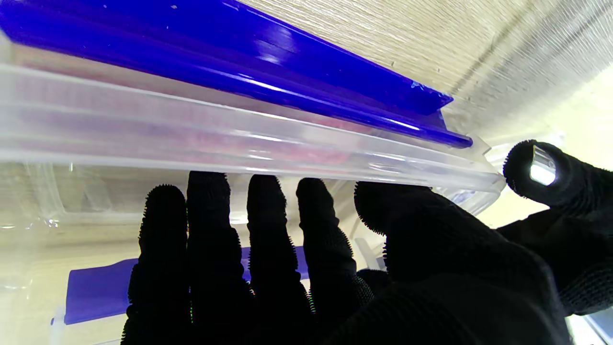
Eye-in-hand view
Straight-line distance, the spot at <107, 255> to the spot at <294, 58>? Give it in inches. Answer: 7 in
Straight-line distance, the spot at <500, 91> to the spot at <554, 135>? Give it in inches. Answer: 7 in
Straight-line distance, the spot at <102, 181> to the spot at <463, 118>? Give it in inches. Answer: 9 in
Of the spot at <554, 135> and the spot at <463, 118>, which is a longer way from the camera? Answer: the spot at <554, 135>
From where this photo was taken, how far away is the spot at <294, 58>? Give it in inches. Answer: 4 in
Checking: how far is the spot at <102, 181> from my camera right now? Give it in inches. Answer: 5 in
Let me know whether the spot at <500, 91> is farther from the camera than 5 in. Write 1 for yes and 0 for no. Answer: 1
